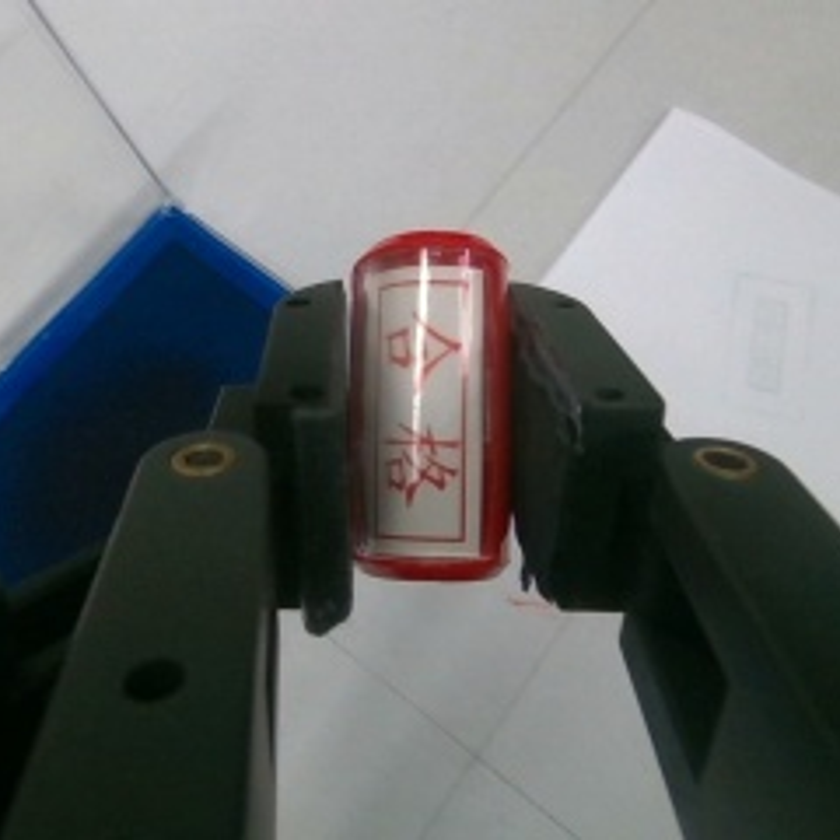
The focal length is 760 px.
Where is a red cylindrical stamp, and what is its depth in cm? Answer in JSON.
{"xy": [428, 316], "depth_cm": 10.2}
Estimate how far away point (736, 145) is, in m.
0.246
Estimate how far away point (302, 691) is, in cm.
19.9
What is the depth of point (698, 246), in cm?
23.5
